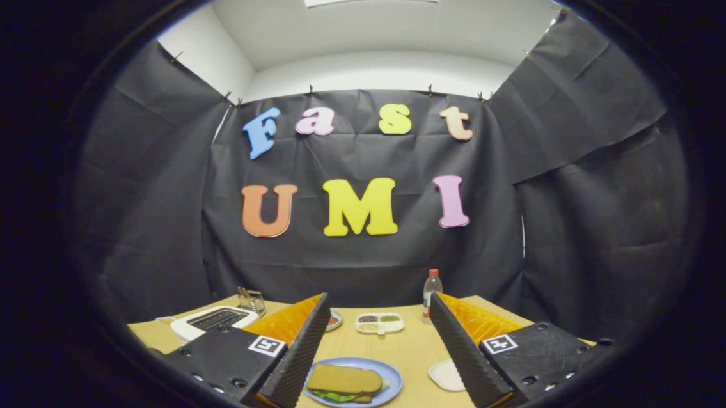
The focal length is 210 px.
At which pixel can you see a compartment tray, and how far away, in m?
(380,323), 0.581 m

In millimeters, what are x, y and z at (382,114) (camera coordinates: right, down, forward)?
(101, -610, 1109)

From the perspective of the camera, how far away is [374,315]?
2.124 ft

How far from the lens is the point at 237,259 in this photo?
0.885 m

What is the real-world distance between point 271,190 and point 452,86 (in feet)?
4.991

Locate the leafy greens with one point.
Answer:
(335,395)

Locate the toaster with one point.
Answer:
[213, 320]

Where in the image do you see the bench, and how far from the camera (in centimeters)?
(418, 353), 37.1 centimeters

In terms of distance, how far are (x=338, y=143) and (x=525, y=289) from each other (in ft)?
4.630

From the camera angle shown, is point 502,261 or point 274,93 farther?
point 274,93

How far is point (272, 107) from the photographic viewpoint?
3.615 ft

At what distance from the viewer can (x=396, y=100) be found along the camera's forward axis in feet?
3.706

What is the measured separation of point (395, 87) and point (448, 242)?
1.216 meters

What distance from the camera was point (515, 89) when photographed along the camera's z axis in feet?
2.510

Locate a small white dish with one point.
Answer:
(445, 375)

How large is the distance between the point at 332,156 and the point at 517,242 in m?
1.139

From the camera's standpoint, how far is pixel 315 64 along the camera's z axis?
136.8cm

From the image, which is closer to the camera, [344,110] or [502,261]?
[502,261]

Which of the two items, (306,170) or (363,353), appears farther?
(306,170)

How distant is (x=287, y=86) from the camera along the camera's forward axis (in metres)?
1.297

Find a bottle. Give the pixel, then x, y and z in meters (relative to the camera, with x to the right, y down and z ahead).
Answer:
(428,288), at (0.205, 0.315, 0.587)

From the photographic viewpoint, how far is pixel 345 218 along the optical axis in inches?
39.00

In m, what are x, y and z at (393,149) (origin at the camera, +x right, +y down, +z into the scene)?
(0.160, -0.337, 1.061)
